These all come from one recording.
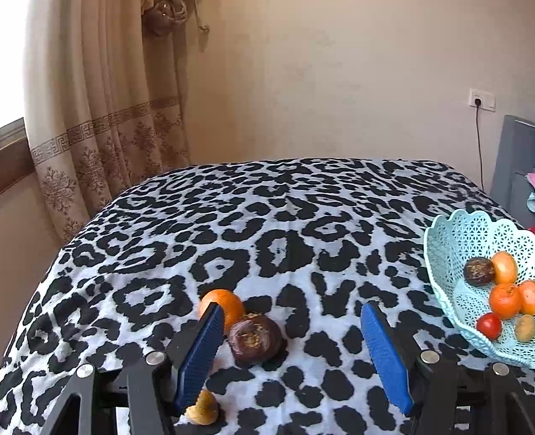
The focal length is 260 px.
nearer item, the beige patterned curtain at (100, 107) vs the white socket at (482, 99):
beige patterned curtain
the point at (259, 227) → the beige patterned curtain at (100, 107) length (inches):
27.3
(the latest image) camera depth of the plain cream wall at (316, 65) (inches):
40.3
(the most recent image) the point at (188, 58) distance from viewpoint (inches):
43.1
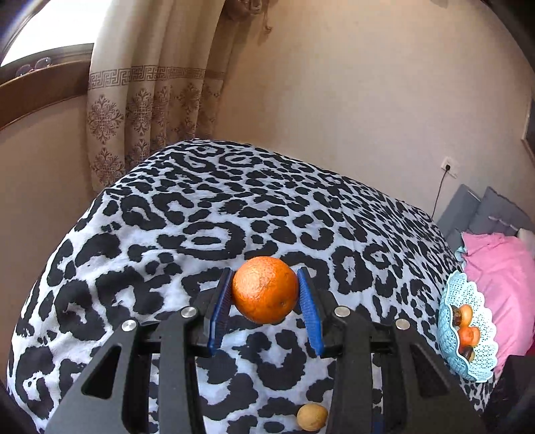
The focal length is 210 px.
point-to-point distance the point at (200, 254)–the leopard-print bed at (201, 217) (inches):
2.4
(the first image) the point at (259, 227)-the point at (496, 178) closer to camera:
point at (259, 227)
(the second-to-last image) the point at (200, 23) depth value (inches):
38.8
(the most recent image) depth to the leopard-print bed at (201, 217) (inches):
9.7
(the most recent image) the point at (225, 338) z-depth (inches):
6.1
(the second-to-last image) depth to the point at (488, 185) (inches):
42.0
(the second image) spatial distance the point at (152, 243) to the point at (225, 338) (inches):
4.8
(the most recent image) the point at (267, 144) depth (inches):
46.2
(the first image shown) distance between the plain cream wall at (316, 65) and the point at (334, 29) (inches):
7.9
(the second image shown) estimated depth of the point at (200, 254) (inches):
7.8
